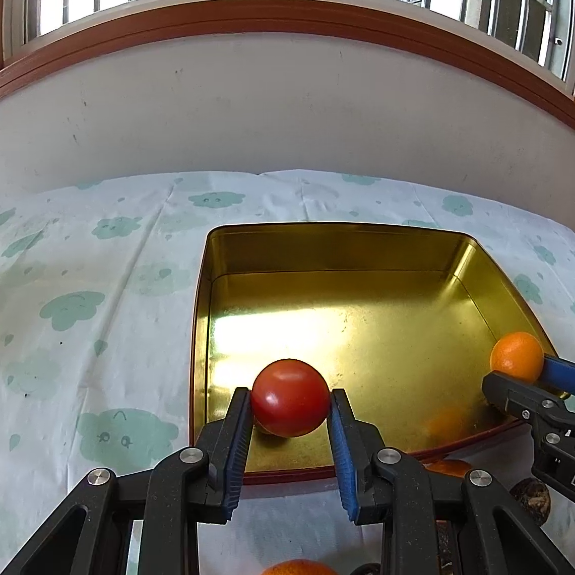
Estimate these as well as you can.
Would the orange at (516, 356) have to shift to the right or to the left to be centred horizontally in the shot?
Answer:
Left
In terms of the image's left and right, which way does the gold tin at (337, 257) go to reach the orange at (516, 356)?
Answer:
Right
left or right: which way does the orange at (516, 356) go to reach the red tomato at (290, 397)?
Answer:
Left
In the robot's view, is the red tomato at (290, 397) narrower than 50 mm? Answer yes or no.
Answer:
Yes
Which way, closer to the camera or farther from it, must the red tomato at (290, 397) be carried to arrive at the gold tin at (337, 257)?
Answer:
Farther
